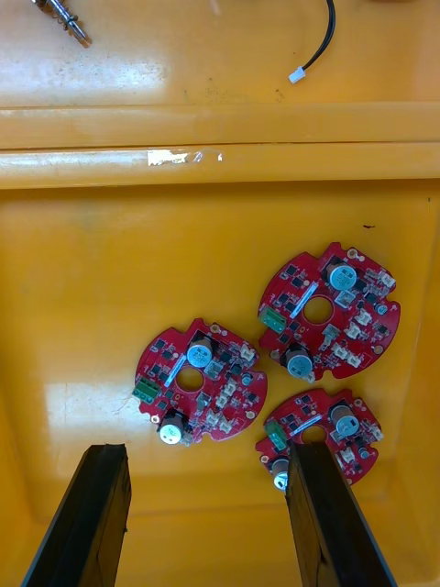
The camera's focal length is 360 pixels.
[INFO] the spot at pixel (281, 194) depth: 22.0 cm
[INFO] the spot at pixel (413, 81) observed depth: 20.3 cm
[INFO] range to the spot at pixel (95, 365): 25.3 cm
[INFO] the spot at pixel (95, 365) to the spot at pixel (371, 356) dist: 19.1 cm
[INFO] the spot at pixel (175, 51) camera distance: 19.3 cm
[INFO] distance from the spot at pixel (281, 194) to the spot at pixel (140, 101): 9.7 cm
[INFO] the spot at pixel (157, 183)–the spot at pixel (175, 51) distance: 9.2 cm
